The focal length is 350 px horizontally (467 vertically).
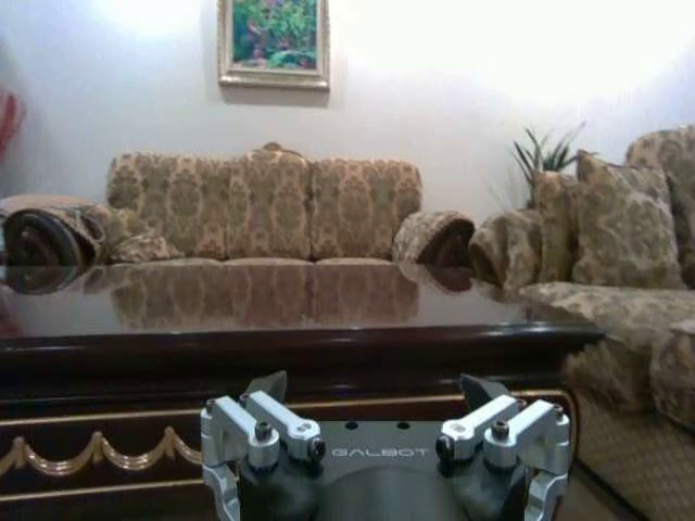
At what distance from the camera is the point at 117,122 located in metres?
2.52

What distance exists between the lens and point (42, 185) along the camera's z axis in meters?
2.49

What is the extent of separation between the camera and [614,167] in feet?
4.52

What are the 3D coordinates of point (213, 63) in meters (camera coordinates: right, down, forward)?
(-1.003, -1.108, 2.566)

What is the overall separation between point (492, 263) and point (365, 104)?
1.52 meters

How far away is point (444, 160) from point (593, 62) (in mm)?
1391

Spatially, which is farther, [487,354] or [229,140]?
[229,140]

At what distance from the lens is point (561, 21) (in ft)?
9.25

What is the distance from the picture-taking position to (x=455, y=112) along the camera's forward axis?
277.8 cm

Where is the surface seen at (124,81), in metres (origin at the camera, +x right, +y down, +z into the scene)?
(-1.618, -0.985, 2.505)

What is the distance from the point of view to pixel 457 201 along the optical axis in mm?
2814

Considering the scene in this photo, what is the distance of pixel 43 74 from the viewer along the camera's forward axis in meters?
2.45

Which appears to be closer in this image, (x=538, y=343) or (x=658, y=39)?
(x=538, y=343)

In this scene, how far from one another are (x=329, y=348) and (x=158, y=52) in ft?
8.74

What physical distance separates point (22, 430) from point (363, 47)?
8.632 feet

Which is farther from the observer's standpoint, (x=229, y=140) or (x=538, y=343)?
(x=229, y=140)

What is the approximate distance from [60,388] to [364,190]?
6.499 feet

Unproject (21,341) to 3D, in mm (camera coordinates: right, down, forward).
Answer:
(-495, 85, 527)

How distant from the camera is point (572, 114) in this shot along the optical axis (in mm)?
2881

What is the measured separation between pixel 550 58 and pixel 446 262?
192.5cm

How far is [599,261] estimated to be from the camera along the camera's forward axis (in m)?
1.33

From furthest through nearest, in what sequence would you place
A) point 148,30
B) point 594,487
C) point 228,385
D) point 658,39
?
point 658,39 > point 148,30 > point 594,487 > point 228,385

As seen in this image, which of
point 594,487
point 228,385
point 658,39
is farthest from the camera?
point 658,39
